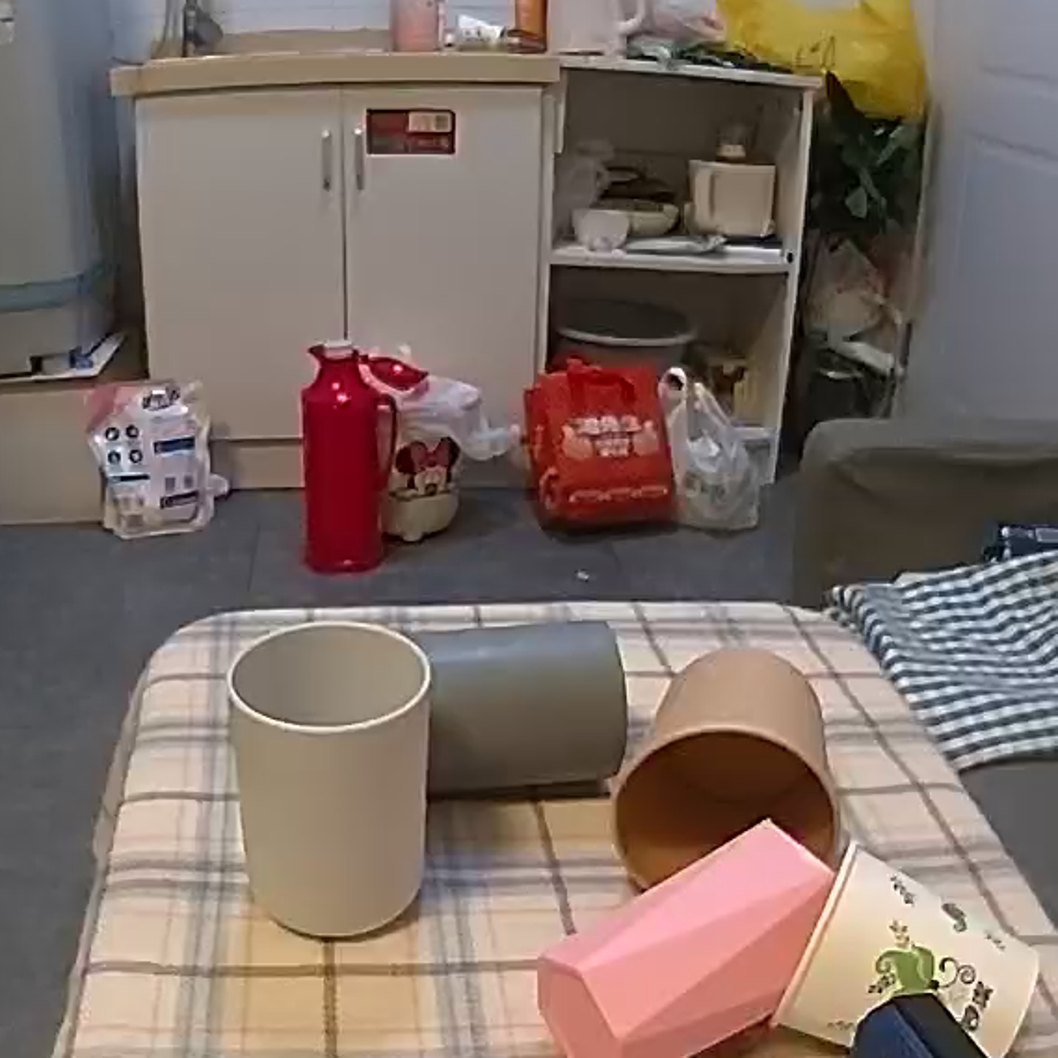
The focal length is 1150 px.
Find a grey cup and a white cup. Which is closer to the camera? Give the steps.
Grey cup: at (525, 711), depth ≈ 47.5 cm
White cup: at (330, 776), depth ≈ 38.7 cm
Compare the depths: 38.7 < 47.5
Closer to the camera: white cup
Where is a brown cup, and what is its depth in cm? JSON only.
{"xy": [724, 770], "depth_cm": 48.5}
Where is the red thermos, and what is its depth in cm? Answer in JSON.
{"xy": [341, 458], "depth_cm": 174.4}
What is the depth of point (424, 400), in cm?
184.6
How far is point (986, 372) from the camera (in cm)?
182.0
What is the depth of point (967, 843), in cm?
46.8
